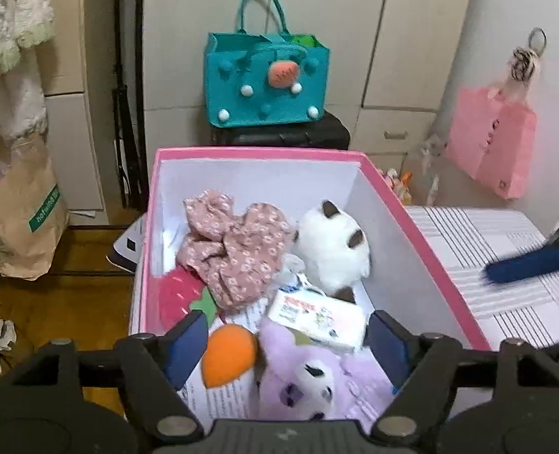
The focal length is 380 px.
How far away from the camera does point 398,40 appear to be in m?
1.02

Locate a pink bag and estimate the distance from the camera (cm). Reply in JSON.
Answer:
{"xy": [489, 146], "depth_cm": 94.7}

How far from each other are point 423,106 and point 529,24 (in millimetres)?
502

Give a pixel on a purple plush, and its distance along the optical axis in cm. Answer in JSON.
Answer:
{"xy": [316, 382], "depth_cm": 22.0}

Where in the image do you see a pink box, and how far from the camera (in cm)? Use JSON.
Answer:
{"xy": [419, 246], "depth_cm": 27.4}

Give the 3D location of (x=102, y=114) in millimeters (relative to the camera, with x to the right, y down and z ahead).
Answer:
(-566, -360, 1071)

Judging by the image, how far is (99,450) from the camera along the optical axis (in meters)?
0.05

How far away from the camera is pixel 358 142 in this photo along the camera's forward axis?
124.2 cm

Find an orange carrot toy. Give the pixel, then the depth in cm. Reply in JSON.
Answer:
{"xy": [228, 356], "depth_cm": 25.3}

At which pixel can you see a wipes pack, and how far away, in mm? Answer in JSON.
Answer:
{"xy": [318, 317], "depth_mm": 300}

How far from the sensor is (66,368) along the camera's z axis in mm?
74

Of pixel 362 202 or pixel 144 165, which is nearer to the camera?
pixel 362 202

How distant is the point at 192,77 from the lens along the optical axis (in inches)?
36.46

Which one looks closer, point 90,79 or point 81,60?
point 81,60

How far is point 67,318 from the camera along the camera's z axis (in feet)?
3.18

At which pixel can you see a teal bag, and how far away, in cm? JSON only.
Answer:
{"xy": [268, 80], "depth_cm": 80.7}

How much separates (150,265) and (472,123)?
3.512 ft

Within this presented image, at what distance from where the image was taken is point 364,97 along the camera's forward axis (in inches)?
44.44

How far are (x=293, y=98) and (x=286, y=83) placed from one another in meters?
0.06

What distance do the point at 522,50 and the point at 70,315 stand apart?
4.958 ft

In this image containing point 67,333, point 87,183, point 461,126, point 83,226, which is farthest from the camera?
point 83,226

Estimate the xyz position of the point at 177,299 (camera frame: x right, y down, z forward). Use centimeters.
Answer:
(-7.8, 5.5, 27.7)

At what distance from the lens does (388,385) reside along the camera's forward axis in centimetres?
23.1
